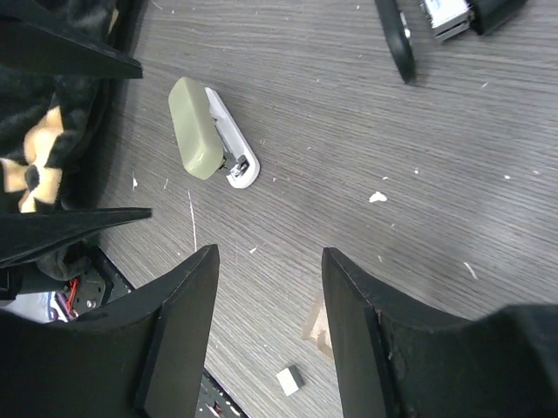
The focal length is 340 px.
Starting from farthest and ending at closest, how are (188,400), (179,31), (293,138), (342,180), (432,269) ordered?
(179,31) > (293,138) > (342,180) > (432,269) > (188,400)

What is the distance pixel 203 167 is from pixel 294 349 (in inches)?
5.58

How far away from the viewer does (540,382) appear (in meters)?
0.033

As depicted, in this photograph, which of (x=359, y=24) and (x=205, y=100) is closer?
(x=359, y=24)

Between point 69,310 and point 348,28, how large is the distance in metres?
0.454

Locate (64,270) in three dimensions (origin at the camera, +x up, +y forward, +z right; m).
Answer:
(-0.066, 0.392, -0.242)

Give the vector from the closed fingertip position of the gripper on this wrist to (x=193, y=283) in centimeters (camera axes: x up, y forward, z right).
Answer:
(-0.4, -4.4, -2.3)

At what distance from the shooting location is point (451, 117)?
189 millimetres

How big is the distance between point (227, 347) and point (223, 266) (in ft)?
0.213

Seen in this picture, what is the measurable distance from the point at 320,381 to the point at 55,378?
0.690 ft

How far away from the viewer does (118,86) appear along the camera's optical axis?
16.63 inches

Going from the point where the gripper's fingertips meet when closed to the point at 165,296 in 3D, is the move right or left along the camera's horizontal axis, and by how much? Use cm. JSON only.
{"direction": "left", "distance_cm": 2.6}

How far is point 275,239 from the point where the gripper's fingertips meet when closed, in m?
0.107

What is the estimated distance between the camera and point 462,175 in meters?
0.184

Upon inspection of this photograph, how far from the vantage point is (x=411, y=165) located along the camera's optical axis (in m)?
0.200

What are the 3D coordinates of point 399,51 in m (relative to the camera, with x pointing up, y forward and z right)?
(0.083, 0.174, 0.064)

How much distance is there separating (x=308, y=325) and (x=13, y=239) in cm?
17.4

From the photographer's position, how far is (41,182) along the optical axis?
34.4cm

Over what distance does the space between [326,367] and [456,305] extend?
0.092 metres

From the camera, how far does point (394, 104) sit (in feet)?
0.687

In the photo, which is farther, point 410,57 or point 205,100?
point 205,100

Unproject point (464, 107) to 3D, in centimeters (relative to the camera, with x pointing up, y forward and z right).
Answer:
(5.8, 18.6, 10.4)

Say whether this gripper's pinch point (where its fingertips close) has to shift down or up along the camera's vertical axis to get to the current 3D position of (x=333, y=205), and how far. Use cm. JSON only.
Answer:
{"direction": "up", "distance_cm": 2.3}

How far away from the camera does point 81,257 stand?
1.367 feet

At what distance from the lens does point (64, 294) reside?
1.479 feet

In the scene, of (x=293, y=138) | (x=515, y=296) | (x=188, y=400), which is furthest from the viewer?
(x=293, y=138)

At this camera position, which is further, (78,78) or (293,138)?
(78,78)
